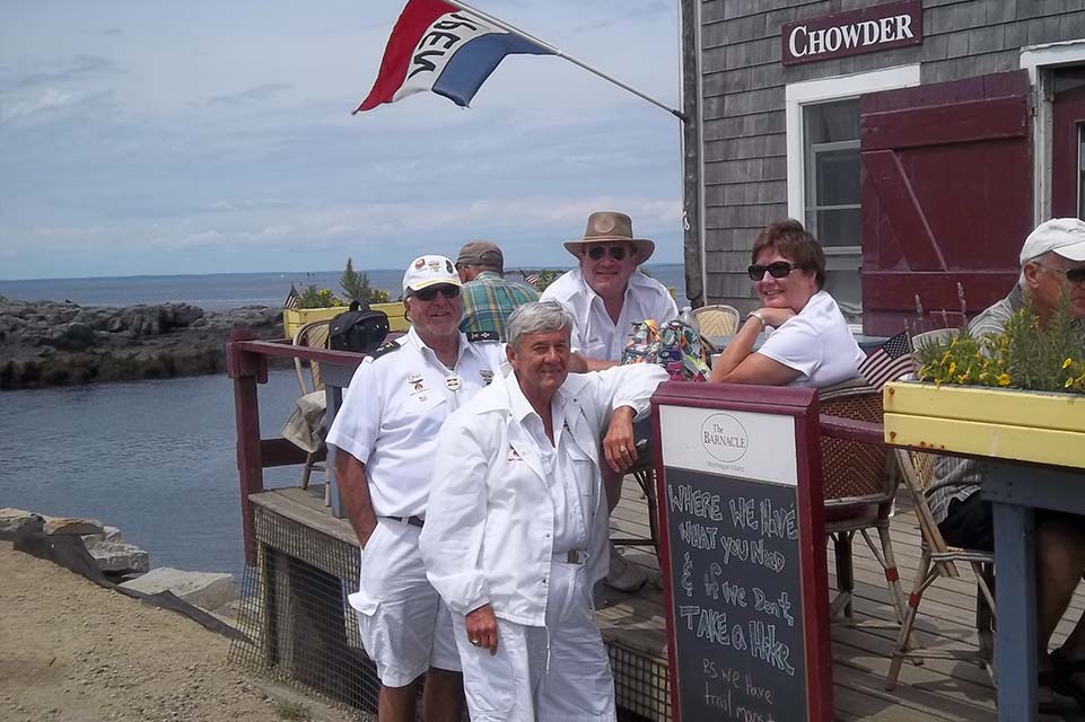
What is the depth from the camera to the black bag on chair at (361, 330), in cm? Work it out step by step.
Edge pixels: (328, 327), (389, 327)
Real size across the view ~ 29.8 cm
Size in pixels = 389 - 328 = 61 px
Focal length ~ 1210 px
Depth = focal length * real size / size in pixels = 1210 * 29.8 / 61 = 591.1 cm
